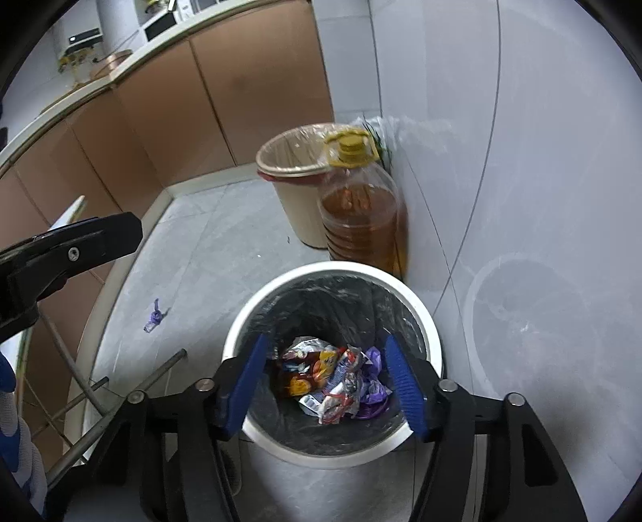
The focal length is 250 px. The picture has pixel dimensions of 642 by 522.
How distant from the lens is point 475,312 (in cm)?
17.9

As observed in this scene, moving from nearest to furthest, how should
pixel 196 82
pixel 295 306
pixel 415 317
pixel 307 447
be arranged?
1. pixel 307 447
2. pixel 415 317
3. pixel 295 306
4. pixel 196 82

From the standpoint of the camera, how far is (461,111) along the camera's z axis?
5.85 inches

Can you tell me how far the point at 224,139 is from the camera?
84.3 cm

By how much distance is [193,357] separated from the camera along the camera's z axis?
0.56m

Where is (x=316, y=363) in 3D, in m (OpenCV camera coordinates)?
(-0.014, 0.138, 0.361)

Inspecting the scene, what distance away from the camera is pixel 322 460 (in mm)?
185

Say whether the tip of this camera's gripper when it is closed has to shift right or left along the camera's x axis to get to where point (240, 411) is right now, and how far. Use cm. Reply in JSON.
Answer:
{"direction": "left", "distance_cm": 3.1}

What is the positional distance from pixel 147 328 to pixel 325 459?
2.357ft

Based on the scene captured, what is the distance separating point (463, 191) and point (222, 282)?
0.67 metres

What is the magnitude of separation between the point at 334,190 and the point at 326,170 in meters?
0.05

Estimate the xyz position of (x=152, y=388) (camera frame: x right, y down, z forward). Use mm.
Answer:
(-479, 319, 508)

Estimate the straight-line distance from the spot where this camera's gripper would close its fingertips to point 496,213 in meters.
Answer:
0.14

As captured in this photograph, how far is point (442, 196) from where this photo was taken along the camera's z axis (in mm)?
242

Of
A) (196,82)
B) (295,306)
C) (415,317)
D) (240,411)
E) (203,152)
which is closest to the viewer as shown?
(240,411)

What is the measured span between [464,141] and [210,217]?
95.4cm

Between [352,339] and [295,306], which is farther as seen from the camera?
[352,339]

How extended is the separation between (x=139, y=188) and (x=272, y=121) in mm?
682

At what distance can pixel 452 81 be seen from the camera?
0.14 m

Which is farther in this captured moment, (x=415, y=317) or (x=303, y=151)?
(x=303, y=151)

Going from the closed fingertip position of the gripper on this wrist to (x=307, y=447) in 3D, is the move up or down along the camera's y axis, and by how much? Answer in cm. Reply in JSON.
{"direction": "down", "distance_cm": 14.3}

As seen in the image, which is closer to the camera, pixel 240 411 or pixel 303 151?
pixel 240 411

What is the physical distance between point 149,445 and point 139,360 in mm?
759

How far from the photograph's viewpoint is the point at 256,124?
31.41 inches

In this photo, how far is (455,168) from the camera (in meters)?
0.19

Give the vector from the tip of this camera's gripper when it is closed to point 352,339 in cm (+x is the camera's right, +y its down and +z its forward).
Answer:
(4.4, 7.4, 27.0)

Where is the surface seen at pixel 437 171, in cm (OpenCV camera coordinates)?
(12.8, -11.7, 24.6)
